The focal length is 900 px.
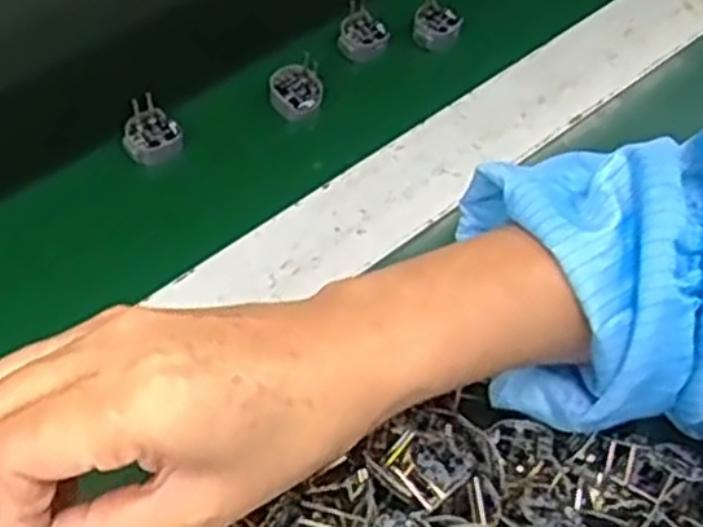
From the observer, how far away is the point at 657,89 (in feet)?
1.656

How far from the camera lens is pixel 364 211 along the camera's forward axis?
1.442 ft

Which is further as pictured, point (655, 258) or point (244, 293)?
point (244, 293)

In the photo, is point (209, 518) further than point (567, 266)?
No

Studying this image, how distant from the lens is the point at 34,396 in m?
0.252

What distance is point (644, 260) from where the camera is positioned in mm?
319

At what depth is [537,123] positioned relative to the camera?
1.578 feet

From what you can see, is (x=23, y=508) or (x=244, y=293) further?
(x=244, y=293)

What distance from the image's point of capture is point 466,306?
30.4 centimetres

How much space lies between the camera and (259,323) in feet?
0.915

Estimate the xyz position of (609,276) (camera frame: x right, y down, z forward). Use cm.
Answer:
(9.1, 0.4, 32.2)

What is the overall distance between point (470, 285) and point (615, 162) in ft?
0.279

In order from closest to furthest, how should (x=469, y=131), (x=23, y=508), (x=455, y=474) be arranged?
(x=23, y=508)
(x=455, y=474)
(x=469, y=131)

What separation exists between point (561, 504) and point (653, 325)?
7.9cm

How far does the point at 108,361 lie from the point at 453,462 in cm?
15.8

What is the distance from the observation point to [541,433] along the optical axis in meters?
0.354

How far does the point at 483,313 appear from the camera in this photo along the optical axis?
0.305 meters

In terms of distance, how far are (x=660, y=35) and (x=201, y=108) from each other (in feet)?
0.865

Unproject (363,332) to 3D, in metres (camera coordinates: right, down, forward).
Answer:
(0.004, 0.022, 0.289)

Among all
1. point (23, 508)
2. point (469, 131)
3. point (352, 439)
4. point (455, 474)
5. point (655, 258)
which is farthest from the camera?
point (469, 131)

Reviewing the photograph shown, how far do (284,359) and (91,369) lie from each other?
0.056 meters

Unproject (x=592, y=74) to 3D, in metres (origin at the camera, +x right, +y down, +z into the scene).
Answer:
(0.133, -0.105, 0.499)

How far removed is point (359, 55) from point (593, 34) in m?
0.133
